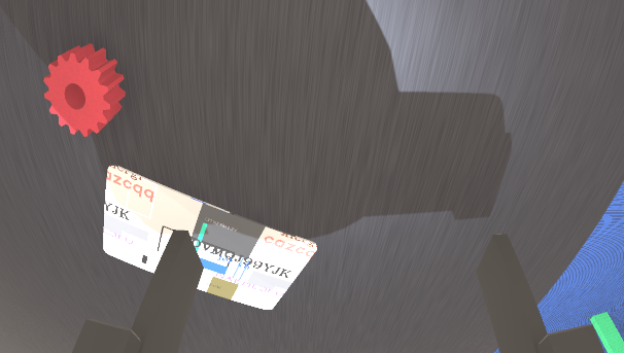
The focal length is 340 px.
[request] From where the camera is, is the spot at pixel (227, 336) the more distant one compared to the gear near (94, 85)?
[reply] yes
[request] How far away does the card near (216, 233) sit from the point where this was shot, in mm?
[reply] 125 millimeters
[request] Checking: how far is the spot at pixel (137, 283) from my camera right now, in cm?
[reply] 15 centimeters
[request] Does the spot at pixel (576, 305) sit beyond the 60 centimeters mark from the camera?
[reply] yes
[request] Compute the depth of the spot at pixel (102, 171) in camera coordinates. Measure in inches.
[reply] 4 inches
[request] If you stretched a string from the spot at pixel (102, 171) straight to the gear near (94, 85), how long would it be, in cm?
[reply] 4 centimeters
